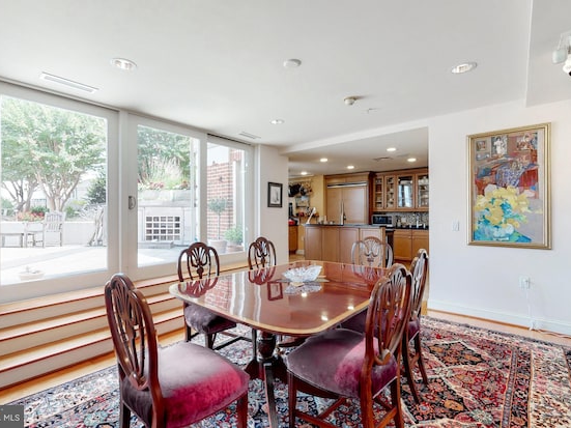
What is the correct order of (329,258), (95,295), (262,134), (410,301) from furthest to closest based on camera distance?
(329,258) > (262,134) > (95,295) > (410,301)

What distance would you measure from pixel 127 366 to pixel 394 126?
154 inches

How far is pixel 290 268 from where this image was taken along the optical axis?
2676 mm

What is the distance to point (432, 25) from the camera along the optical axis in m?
1.88

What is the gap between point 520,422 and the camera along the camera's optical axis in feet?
5.37

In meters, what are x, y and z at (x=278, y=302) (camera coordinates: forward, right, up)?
(1.67, -0.04, -0.49)

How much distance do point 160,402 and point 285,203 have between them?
456 centimetres

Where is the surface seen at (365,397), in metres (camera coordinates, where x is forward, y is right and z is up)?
(1.29, 0.34, -0.78)

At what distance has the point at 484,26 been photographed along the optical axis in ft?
6.16

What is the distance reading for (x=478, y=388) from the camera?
77.4 inches

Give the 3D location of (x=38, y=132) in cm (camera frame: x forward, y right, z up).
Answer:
(292, -238, 79)

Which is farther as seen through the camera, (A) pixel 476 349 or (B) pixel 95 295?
(B) pixel 95 295

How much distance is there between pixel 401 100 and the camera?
10.2 feet

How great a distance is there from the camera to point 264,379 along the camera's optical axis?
1738mm

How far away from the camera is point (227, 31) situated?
1951 mm

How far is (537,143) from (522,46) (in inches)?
52.5

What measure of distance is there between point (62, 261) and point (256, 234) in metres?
2.72

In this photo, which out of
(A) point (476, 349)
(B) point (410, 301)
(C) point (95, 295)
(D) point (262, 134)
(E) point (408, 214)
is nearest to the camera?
(B) point (410, 301)

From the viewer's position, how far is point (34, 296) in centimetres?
284

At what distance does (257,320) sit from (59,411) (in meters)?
1.47

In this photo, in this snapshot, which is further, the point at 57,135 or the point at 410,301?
the point at 57,135

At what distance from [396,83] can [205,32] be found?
1.70m

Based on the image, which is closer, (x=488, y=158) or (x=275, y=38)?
(x=275, y=38)
